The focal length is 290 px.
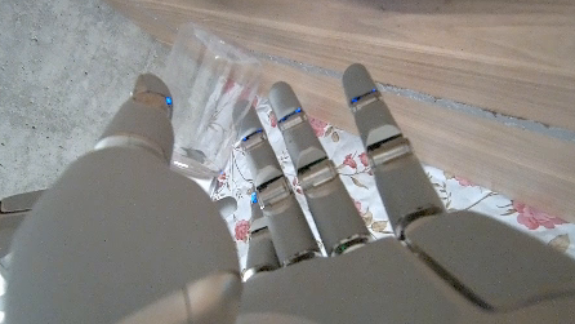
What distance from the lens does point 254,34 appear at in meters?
0.341

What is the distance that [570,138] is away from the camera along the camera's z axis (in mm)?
232

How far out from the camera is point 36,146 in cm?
59.5

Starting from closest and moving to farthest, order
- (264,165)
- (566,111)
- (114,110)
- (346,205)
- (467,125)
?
(346,205) → (264,165) → (566,111) → (467,125) → (114,110)

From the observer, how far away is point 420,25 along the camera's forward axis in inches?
7.57

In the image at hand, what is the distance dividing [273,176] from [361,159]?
45.3cm

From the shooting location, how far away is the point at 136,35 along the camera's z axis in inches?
27.35

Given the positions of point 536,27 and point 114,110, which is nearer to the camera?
point 536,27

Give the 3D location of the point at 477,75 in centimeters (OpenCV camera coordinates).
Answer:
(12.0, -5.0, 21.3)

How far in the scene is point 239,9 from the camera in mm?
295

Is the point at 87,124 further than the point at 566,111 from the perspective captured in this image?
Yes

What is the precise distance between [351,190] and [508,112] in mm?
348

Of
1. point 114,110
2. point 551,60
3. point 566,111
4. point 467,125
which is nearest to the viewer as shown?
point 551,60

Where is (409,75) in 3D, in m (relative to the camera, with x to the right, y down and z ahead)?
(0.095, -0.062, 0.257)

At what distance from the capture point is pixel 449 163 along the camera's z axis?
0.441m

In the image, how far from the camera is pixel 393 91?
0.979 feet

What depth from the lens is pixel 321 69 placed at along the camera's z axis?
0.339 meters

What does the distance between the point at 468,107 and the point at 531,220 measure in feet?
0.937

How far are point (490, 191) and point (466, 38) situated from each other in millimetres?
361

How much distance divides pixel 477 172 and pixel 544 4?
1.030ft

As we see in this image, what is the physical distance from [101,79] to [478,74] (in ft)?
2.440

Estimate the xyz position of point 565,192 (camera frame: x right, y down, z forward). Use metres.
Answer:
(0.272, 0.031, 0.332)
